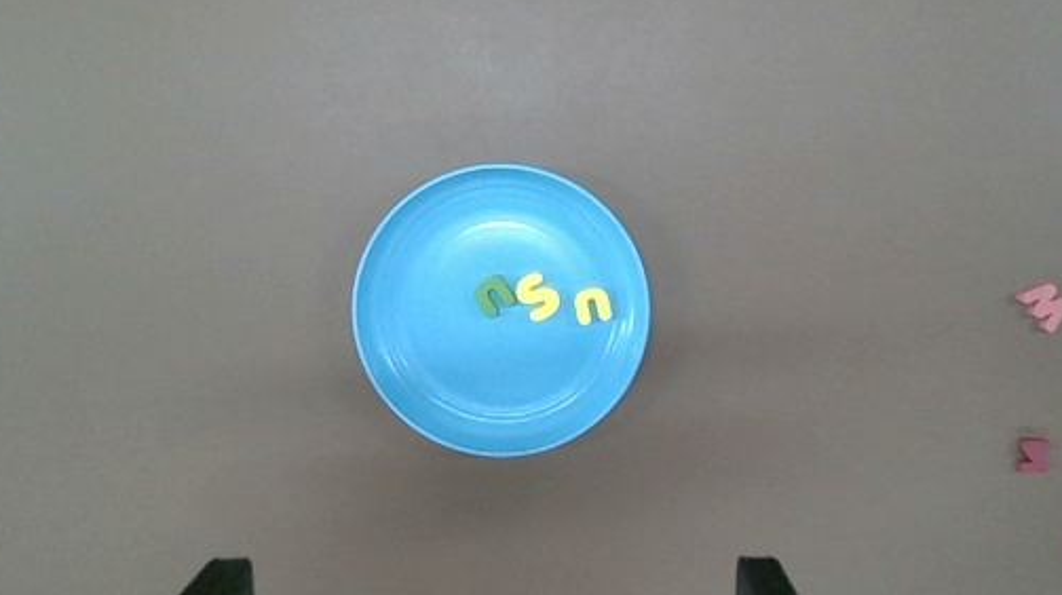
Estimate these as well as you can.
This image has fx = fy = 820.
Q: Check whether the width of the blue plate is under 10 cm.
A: No
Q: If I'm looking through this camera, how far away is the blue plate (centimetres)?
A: 55.9 cm
